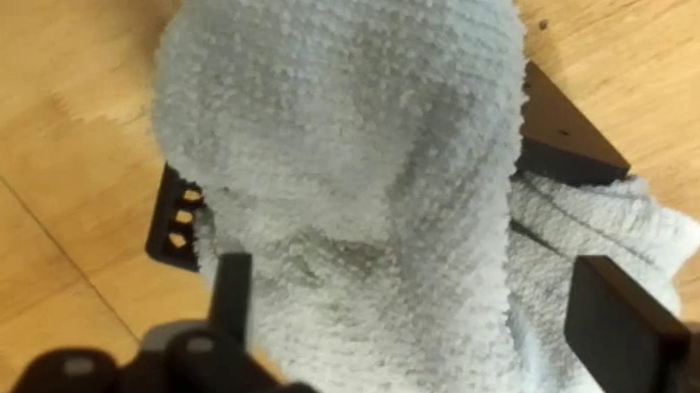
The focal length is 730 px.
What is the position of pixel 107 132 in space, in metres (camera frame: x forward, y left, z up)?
(0.358, 0.123, 0.032)

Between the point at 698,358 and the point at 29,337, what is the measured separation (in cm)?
38.3

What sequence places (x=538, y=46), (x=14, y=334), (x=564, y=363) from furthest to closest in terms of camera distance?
(x=14, y=334) → (x=538, y=46) → (x=564, y=363)

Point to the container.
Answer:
(570, 132)

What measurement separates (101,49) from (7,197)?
3.96 inches

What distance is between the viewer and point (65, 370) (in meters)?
0.106

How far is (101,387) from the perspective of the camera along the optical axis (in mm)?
104

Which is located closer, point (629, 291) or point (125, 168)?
point (629, 291)

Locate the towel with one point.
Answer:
[347,74]

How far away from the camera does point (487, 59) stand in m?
0.166

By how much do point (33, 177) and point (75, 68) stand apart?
0.066 meters

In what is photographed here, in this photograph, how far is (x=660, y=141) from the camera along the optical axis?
36.8 cm

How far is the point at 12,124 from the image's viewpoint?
354 millimetres

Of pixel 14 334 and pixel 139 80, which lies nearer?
pixel 139 80

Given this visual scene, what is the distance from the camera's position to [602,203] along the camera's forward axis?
0.762 ft

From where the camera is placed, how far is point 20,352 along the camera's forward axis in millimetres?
417

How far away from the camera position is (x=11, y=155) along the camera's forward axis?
14.25 inches

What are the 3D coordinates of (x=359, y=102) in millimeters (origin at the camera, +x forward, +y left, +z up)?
(175, -2, 22)

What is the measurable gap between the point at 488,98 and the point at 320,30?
0.136 feet
